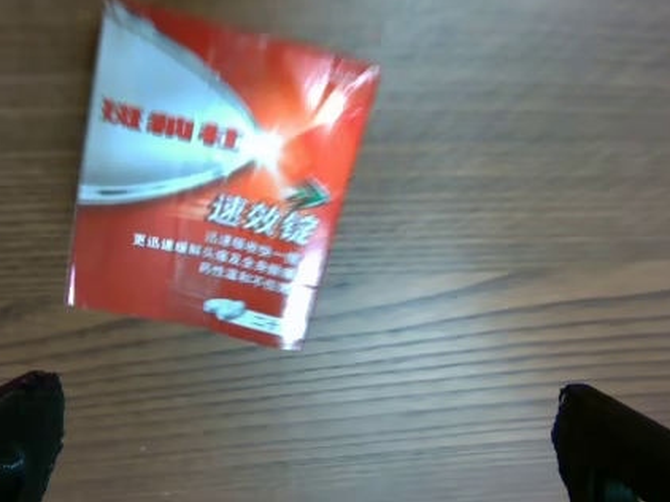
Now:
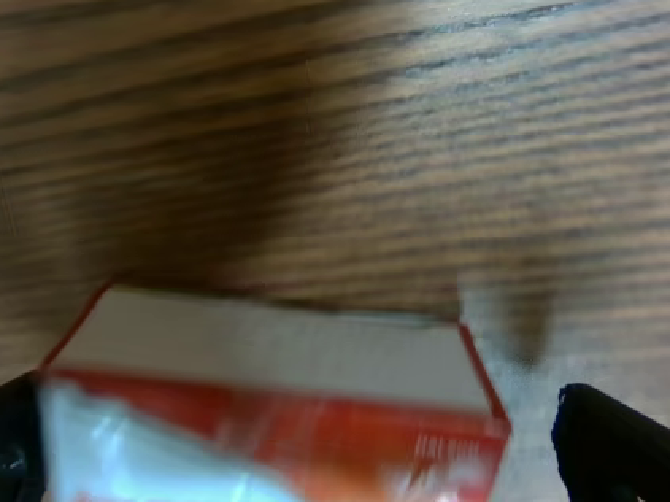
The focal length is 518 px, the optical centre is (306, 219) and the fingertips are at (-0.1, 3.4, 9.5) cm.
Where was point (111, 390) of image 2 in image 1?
[145, 15]
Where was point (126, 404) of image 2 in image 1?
[153, 25]
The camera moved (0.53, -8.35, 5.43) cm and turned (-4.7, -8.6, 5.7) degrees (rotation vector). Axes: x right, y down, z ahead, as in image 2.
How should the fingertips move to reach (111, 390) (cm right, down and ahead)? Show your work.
In image 1: (145, 15)
Lens distortion: small
With the camera's turn undone = (145, 15) rotated by (4.7, 8.6, -5.7) degrees = (202, -14)
Disparity in y = -14 − 390 = -404 px
Pixels from centre = -14 − 219 = -233 px
Depth = (focal length × move down − pixels from centre × move ahead) ÷ disparity = (518 × (-8.35) − (-233) × 5.43) ÷ (-404) = (-4325.3 − (-1265.19)) ÷ (-404) = -3060.11 ÷ (-404) = 7.6 cm
Right of the camera = (x − centre x) × depth ÷ focal length = (111 − 306) × 7.6 ÷ 518 = -2.9 cm
Down from the camera = (y − centre y) × depth ÷ focal length = (390 − 219) × 7.6 ÷ 518 = 2.5 cm
From the fingertips = (right, down, depth) − fingertips = (-2.9, 2.5, 7.6) − (-0.1, 3.4, 9.5) = (-2.8, -0.9, -1.9) cm
Between the fingers? maybe
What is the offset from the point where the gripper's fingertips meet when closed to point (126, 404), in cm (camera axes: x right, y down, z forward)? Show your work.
In image 1: (153, 25)
Lens distortion: small
With the camera's turn undone = (153, 25) rotated by (4.7, 8.6, -5.7) degrees = (211, -5)
Disparity in y = -5 − 404 = -409 px
Pixels from centre = -5 − 219 = -224 px
Depth = (focal length × move down − pixels from centre × move ahead) ÷ disparity = (518 × (-8.35) − (-224) × 5.43) ÷ (-409) = (-4325.3 − (-1216.32)) ÷ (-409) = -3108.98 ÷ (-409) = 7.6 cm
Right of the camera = (x − centre x) × depth ÷ focal length = (126 − 306) × 7.6 ÷ 518 = -2.6 cm
Down from the camera = (y − centre y) × depth ÷ focal length = (404 − 219) × 7.6 ÷ 518 = 2.7 cm
From the fingertips = (right, down, depth) − fingertips = (-2.6, 2.7, 7.6) − (-0.1, 3.4, 9.5) = (-2.5, -0.7, -1.9) cm
Between the fingers? maybe
